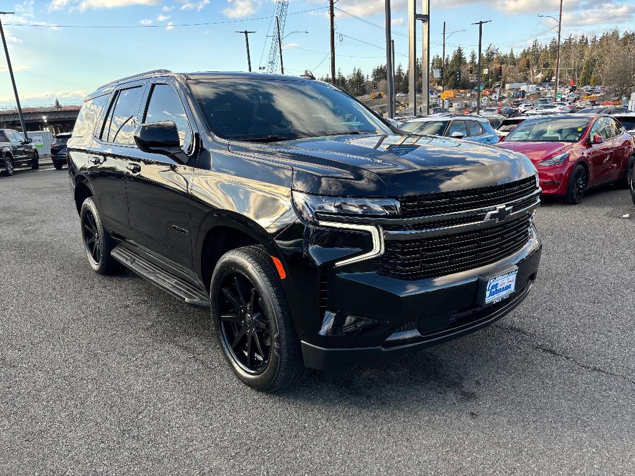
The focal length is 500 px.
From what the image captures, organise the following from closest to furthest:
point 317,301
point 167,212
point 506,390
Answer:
point 317,301
point 506,390
point 167,212

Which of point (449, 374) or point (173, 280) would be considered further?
point (173, 280)

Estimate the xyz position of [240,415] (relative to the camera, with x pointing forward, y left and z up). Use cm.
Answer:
(284, 44, -101)

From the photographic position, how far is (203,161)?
323 cm

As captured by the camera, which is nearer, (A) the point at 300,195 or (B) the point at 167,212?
(A) the point at 300,195

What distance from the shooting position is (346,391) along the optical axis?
120 inches

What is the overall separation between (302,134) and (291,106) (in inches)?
16.6

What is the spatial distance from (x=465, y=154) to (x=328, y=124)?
1.25 meters

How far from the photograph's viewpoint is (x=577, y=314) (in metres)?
4.04

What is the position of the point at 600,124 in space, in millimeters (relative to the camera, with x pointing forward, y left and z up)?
(9633, -5461, 2183)

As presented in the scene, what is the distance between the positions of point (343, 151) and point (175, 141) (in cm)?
116

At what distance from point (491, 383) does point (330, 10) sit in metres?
34.4

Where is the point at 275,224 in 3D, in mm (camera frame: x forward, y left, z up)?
(2576, 219, 69)

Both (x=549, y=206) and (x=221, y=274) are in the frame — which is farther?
(x=549, y=206)

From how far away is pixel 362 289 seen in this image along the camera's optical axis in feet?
7.94

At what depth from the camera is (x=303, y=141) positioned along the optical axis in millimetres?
3314

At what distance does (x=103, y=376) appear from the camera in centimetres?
332

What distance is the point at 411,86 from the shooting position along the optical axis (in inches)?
1105

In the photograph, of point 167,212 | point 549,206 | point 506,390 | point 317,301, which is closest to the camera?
point 317,301

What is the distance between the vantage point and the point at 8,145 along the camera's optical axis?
20.6m

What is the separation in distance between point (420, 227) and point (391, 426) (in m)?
1.10

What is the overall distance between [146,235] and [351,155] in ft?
6.66

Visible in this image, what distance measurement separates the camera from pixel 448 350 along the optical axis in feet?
11.4
